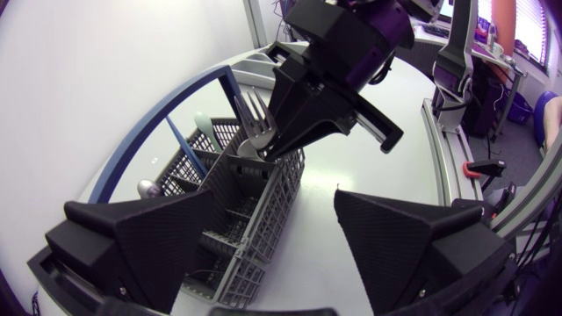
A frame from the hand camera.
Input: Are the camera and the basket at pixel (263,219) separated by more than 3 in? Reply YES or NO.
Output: YES
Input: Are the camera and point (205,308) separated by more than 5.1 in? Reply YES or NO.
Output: YES
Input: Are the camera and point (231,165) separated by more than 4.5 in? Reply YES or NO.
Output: YES
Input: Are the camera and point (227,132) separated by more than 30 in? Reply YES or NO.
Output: NO
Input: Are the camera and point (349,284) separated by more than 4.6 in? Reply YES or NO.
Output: YES
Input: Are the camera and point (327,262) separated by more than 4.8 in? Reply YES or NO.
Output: YES
